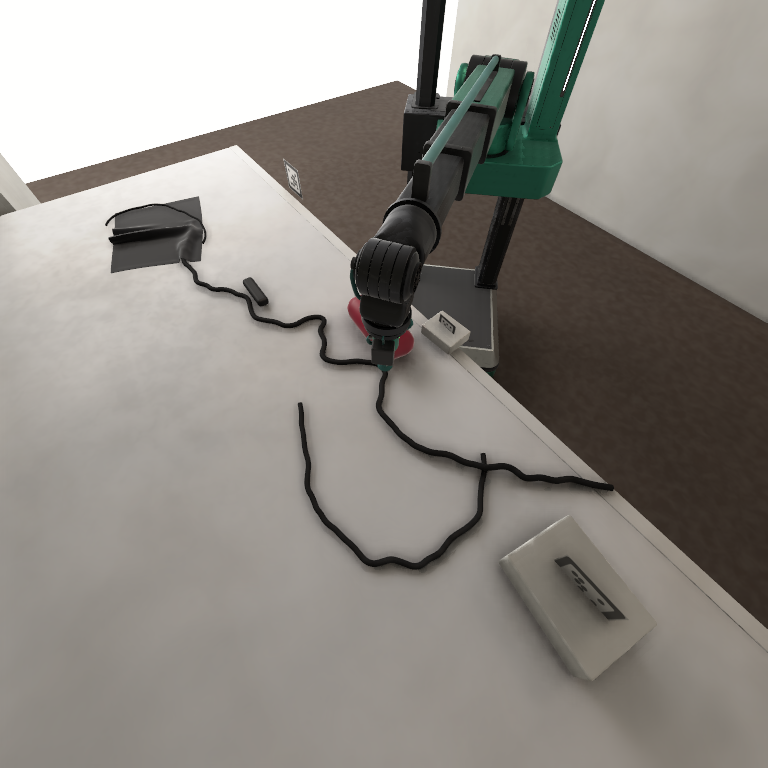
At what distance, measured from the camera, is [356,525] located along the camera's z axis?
627 millimetres

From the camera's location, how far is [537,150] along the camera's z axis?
1.018m

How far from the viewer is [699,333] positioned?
1863 mm

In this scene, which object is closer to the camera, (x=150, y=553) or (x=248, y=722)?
(x=248, y=722)

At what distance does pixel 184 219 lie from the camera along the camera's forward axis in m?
1.099

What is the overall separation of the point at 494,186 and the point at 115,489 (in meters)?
1.142

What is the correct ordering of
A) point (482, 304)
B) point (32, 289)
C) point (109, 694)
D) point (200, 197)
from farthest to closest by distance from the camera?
point (482, 304)
point (200, 197)
point (32, 289)
point (109, 694)

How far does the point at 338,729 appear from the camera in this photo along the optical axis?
1.595 feet

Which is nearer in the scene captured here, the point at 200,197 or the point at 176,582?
the point at 176,582

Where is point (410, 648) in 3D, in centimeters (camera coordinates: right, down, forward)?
(3.8, 38.4, 53.5)

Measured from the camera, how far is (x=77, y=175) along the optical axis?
2609mm

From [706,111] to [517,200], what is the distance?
4.037 feet

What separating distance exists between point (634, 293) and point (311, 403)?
2.047 metres

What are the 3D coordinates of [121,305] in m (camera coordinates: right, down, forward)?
(-0.644, -0.193, 0.903)

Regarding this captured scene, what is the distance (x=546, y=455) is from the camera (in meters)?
0.702

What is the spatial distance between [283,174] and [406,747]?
3035 mm

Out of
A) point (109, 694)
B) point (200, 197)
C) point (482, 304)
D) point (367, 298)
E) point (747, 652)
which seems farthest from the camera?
point (482, 304)

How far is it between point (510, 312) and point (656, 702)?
5.454 feet

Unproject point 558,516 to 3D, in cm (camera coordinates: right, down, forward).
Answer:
(30.3, 23.0, 64.0)

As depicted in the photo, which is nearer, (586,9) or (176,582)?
(176,582)

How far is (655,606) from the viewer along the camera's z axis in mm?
568

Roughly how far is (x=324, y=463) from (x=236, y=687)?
1.107ft

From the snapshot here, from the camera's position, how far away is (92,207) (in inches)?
44.41
